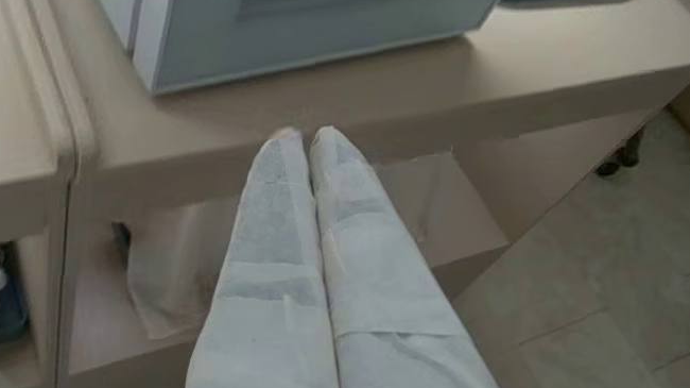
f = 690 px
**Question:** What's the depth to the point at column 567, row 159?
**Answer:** 120.7 cm

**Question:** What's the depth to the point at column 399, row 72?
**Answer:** 71.4 cm

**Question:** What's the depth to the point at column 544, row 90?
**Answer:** 78.7 cm

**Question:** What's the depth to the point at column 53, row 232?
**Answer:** 58.6 cm

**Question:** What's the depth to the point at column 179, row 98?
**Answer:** 58.8 cm

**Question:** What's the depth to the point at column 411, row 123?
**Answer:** 69.8 cm

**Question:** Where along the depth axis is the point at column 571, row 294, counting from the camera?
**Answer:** 188.7 cm

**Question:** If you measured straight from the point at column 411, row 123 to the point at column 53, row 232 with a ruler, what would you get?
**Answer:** 35.4 cm

